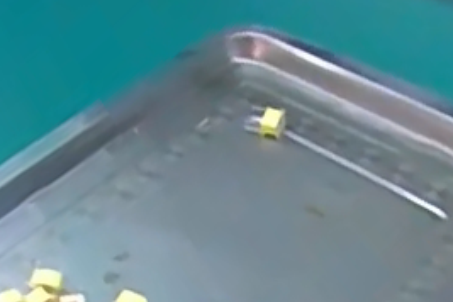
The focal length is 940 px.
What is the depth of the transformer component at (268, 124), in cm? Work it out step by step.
Edges: (245, 123), (285, 123)
Real span: about 2.6 cm
Apparent span = 285 - 245 = 40 px
Distance from the camera = focal length * real span / apparent span = 940 * 2.6 / 40 = 61.1 cm
